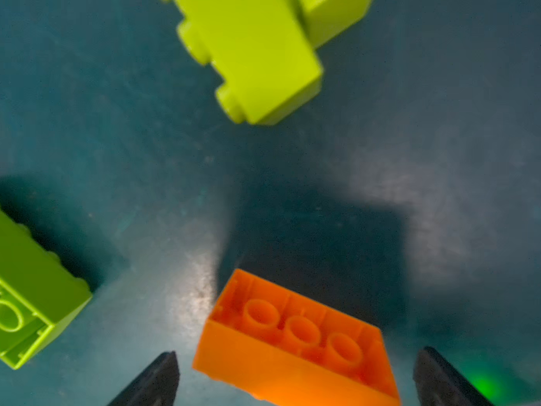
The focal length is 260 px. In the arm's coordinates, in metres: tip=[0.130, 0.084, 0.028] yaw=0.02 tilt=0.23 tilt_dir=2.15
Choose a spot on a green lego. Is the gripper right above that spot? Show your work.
Green lego: at (1, 286)
Spot straight below the gripper: (283, 366)
Offset right in the image ≈ -0.110 m
Offset up in the image ≈ 0.022 m
Image right, in the arm's axes = (cos(yaw), sin(yaw)) = (cos(0.02), sin(0.02)) = (1.000, 0.020)
Image up, in the arm's axes = (-sin(yaw), cos(yaw)) = (-0.020, 1.000)
Move = offset right * image right + offset up * image up = -0.110 * (1.000, 0.020) + 0.022 * (-0.020, 1.000) = (-0.110, 0.020) m
New position = tip + move = (0.130, 0.084) + (-0.110, 0.020) = (0.020, 0.104) m
Length of the move = sqrt((-0.110)^2 + 0.020^2) = 0.112 m
Lined up (within 0.02 m)? 0.112 >= 0.02, so no
